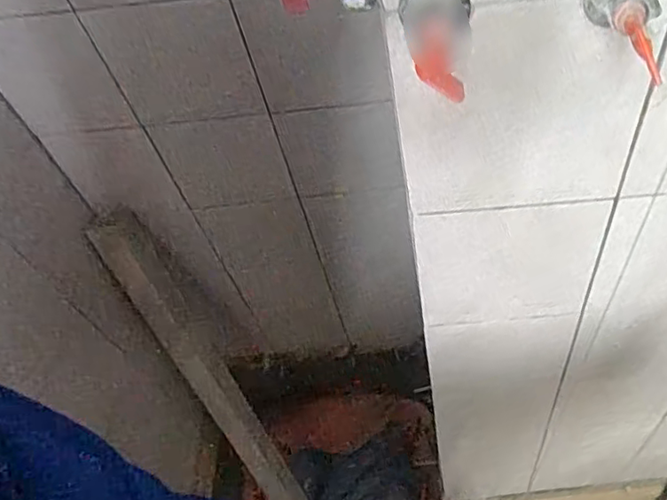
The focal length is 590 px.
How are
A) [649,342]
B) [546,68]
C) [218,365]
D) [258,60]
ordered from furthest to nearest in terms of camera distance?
1. [218,365]
2. [258,60]
3. [649,342]
4. [546,68]

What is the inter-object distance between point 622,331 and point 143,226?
25.79 inches

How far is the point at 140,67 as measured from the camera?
67.1cm

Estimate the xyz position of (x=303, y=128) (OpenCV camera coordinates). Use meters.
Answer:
(-0.033, -0.148, 0.731)

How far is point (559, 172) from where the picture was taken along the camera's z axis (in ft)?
1.15

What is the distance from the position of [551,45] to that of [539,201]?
123mm

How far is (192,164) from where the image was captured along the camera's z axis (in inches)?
31.24

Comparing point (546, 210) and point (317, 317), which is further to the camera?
point (317, 317)

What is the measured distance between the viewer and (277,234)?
2.980 ft

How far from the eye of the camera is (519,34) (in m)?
0.27

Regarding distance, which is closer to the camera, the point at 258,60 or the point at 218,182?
the point at 258,60

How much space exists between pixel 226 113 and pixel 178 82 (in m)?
0.06

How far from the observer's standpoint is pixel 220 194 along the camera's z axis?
0.84 metres

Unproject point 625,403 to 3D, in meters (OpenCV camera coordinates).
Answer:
(0.346, 0.184, 0.649)

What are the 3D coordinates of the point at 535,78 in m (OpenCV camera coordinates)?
(0.105, -0.089, 0.292)

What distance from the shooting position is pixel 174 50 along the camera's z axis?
2.109ft

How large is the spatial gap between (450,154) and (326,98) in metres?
0.37

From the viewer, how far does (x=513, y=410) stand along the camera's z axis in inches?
26.35

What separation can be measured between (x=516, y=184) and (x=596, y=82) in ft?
0.28

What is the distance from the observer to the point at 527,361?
563 millimetres

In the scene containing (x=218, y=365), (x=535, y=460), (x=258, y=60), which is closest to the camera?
(x=258, y=60)

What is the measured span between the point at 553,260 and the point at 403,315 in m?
0.67

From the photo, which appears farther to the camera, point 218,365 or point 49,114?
point 218,365
